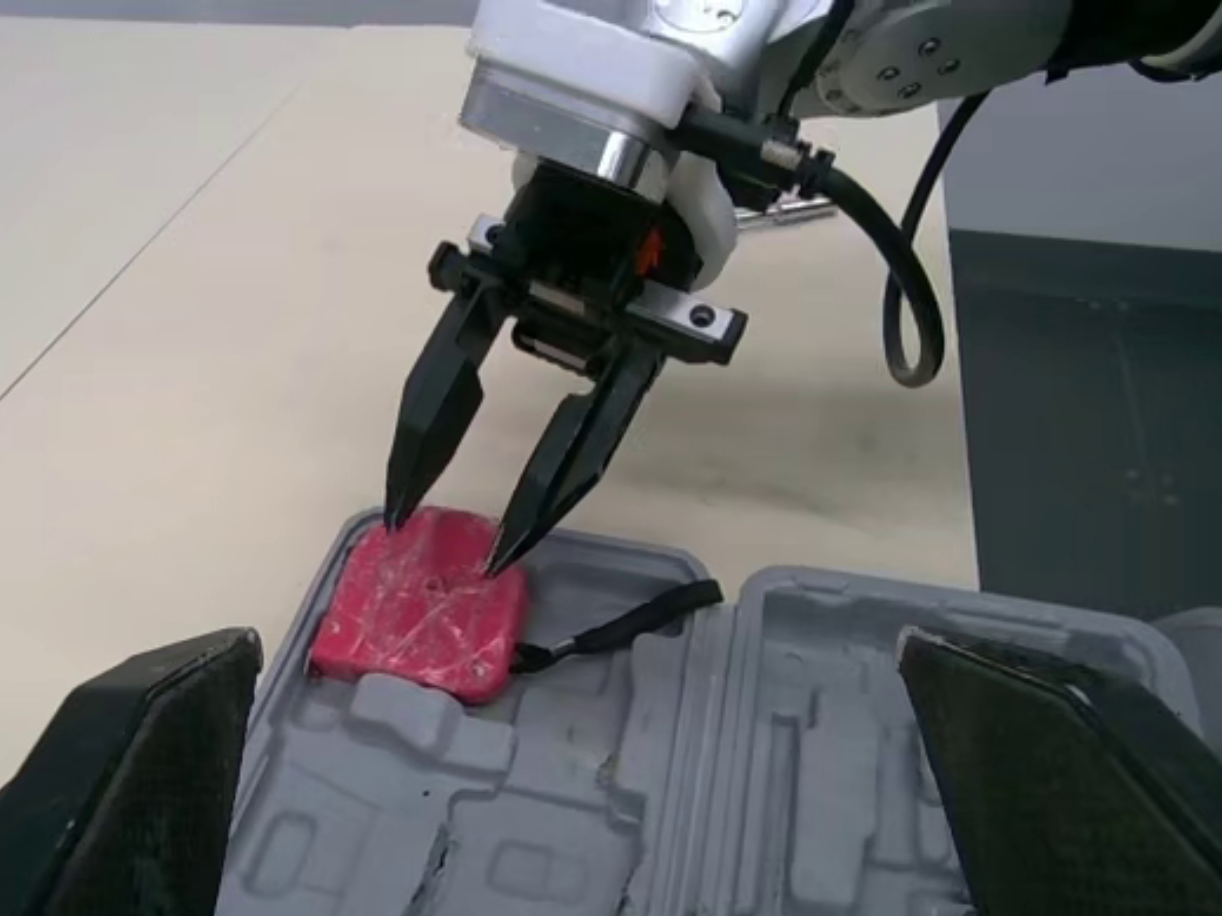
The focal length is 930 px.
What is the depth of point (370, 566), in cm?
28.6
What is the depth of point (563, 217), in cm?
23.1
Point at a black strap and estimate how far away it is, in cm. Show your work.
Pixel: (679, 601)
Edges: (512, 667), (718, 591)
Size in pixels = sqrt((718 - 512)**2 + (667 - 591)**2) = 220 px
Actual size ~ 6.4 cm
Depth = focal length * actual size / size in pixels = 930 * 6.4 / 220 = 27.1 cm
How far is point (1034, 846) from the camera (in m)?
0.078
